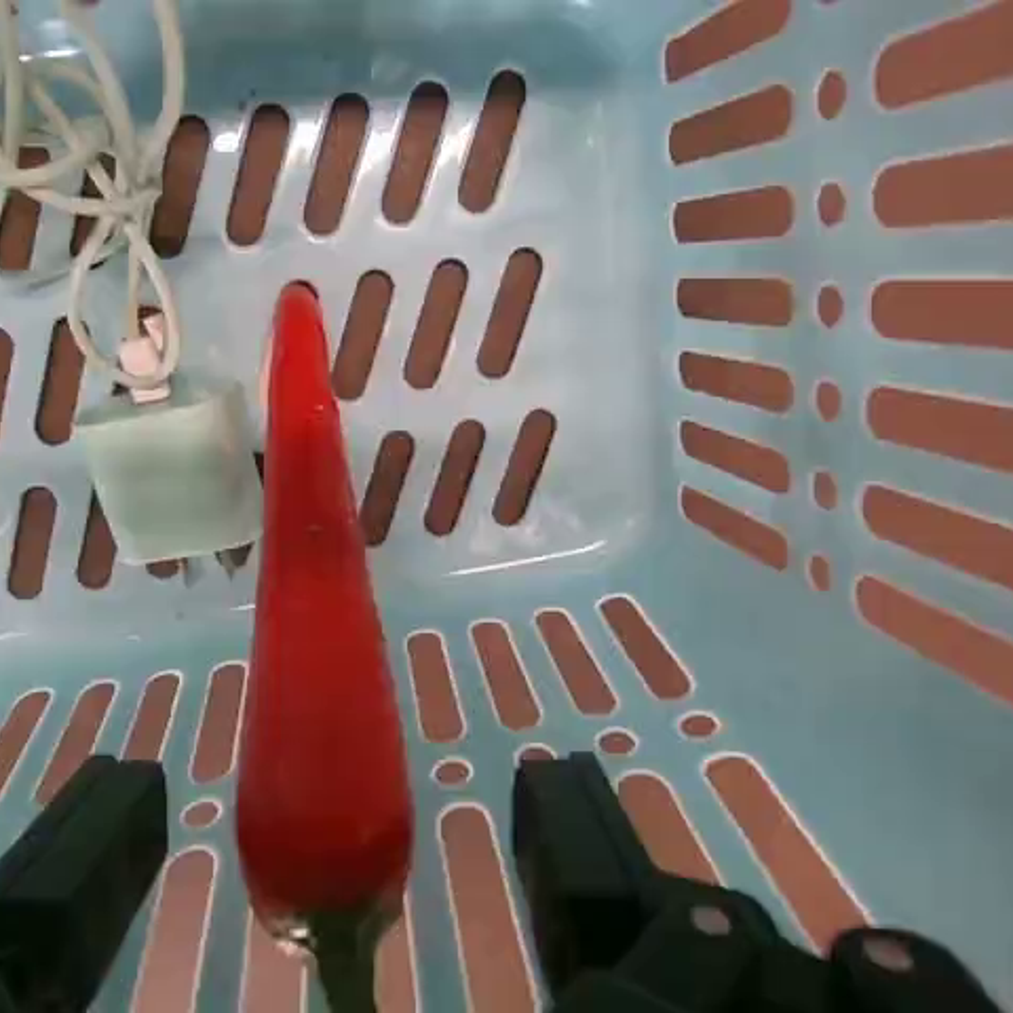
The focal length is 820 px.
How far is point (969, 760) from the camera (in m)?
0.139
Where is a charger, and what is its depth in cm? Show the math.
Position in the image: (174, 471)
Opposite edges: (157, 404), (192, 556)
Apparent span = sqrt((192 - 157)**2 + (556 - 404)**2) = 156 px
Real span ~ 4.4 cm
Distance from the camera = focal length * real span / apparent span = 820 * 4.4 / 156 = 23.1 cm
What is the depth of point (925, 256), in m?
0.136
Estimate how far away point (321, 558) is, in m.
0.152
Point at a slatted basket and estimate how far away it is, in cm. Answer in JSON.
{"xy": [581, 602], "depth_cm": 24.7}
